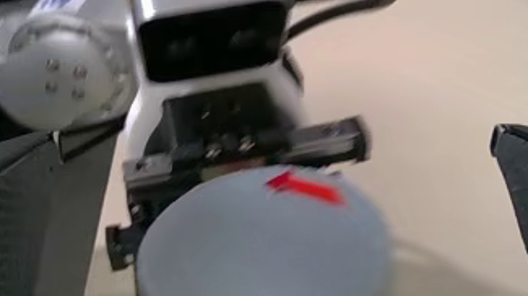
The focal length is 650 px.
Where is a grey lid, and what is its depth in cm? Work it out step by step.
Location: (264, 277)
Opposite edges: (141, 293), (389, 251)
Apparent span = √((389 − 141)² + (293 − 251)²) = 252 px
Real span ≈ 4.6 cm
Distance = focal length × real span / apparent span = 650 × 4.6 / 252 = 11.9 cm
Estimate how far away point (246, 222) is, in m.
0.13
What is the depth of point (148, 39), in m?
0.17
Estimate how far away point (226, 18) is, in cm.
16.4
